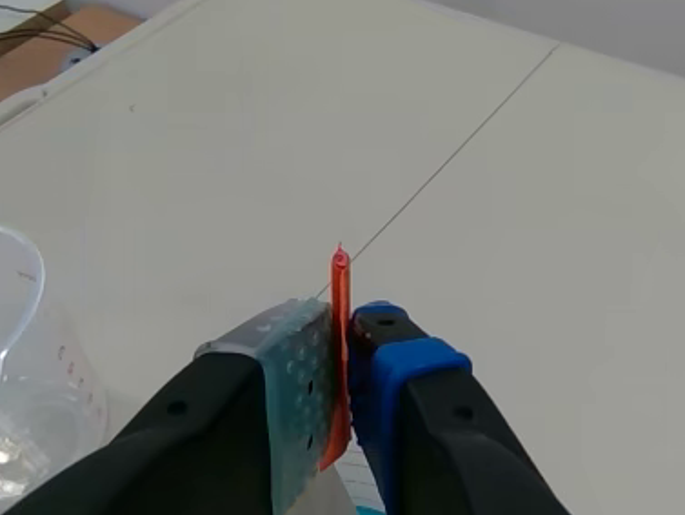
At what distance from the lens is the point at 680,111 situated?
414mm

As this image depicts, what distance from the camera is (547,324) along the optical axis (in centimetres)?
32.4

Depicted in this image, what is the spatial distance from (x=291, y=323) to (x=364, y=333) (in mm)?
12

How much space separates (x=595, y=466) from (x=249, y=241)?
20.7 centimetres

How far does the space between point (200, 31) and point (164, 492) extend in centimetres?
49.7

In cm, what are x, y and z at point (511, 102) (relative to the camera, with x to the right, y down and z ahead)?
(10.4, -9.5, 43.8)

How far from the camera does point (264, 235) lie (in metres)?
0.384

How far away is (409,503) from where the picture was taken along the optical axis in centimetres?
9.9

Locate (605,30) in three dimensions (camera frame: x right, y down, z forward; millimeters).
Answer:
(223, -192, 596)

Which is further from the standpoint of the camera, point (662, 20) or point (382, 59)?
point (662, 20)

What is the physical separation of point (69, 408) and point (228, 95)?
26.2cm

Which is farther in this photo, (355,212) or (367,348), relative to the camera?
(355,212)

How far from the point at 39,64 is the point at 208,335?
2.436ft

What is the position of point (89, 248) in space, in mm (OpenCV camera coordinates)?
(-133, -4, 392)

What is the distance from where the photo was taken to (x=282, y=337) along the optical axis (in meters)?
0.110

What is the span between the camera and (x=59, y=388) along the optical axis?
0.850 feet

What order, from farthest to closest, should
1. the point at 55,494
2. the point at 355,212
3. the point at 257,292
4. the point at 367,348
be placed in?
the point at 355,212 → the point at 257,292 → the point at 367,348 → the point at 55,494

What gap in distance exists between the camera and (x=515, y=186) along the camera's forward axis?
0.388 m

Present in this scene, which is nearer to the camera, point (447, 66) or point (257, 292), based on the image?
point (257, 292)

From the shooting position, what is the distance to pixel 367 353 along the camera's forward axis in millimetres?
113

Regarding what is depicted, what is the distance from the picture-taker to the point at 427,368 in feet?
0.330

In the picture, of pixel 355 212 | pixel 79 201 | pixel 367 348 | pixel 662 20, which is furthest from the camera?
pixel 662 20

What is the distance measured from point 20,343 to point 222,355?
160 mm
